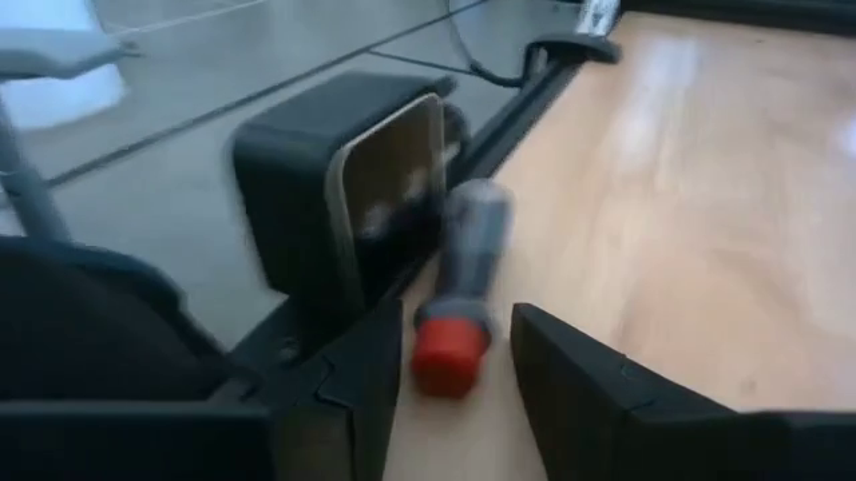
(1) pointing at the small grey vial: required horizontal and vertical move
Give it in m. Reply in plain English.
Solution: 0.001 metres to the left and 0.011 metres up to line up with the small grey vial.
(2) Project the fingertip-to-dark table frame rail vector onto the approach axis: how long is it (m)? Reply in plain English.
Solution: About 0.182 metres along the axis.
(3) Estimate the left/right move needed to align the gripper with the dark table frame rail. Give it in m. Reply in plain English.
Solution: 0.057 metres to the right, more or less.
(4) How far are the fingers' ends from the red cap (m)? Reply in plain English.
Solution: My estimate: 0.020 metres.
